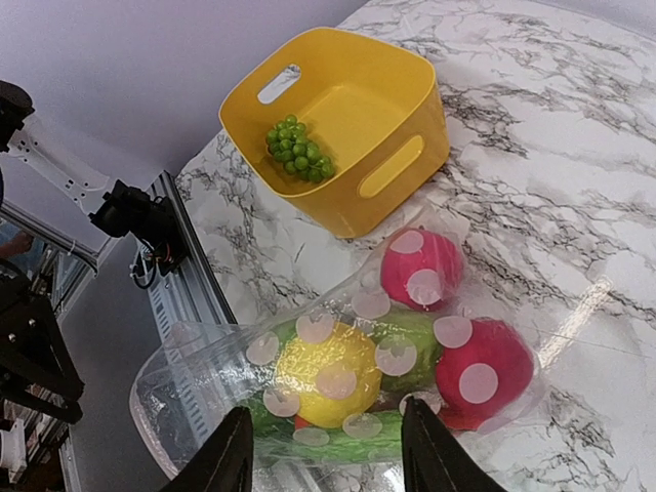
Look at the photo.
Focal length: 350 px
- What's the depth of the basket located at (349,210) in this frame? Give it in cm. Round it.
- 34 centimeters
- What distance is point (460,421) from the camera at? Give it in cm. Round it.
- 20 centimeters
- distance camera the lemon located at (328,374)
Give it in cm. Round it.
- 22 centimeters
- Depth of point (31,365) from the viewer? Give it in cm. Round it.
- 18 centimeters
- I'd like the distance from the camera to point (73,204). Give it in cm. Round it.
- 68 centimeters
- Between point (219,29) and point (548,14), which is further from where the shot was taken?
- point (219,29)
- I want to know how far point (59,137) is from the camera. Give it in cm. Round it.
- 59 centimeters
